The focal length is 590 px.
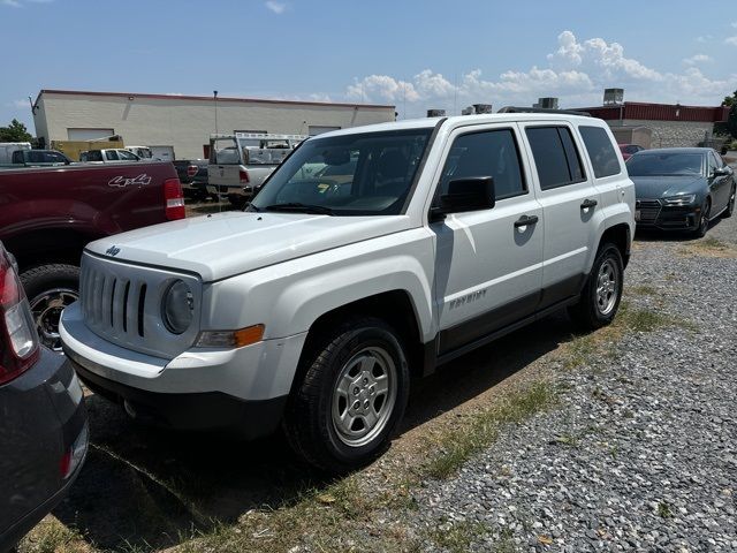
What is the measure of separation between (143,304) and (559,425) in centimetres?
262

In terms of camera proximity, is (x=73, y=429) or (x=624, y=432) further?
(x=624, y=432)

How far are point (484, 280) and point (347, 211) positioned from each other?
1.06m

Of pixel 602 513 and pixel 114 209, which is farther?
pixel 114 209

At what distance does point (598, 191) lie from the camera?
17.3 feet

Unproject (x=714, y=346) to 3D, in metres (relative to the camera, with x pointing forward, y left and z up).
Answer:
(5.18, -3.03, -0.61)

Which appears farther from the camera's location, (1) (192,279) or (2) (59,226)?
(2) (59,226)

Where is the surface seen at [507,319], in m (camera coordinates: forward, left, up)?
(4.32, -1.02, -0.32)

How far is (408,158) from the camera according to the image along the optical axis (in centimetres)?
382

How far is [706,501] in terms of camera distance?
2957 mm

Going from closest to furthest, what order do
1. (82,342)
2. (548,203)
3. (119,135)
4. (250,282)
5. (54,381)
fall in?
1. (54,381)
2. (250,282)
3. (82,342)
4. (548,203)
5. (119,135)

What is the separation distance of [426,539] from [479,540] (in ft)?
0.79

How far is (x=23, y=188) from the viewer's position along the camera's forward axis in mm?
4453

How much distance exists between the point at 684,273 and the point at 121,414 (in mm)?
7322

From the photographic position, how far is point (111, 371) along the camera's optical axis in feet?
9.35

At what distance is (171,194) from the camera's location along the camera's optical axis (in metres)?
5.21

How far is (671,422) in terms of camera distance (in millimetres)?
3801

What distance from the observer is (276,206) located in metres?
4.05

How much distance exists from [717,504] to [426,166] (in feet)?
7.84

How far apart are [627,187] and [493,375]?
97.1 inches

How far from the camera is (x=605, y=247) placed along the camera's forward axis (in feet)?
18.2

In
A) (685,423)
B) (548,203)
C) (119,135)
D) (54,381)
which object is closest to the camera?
(54,381)

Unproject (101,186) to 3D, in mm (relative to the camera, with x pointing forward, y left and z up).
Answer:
(4824, 2177, 738)
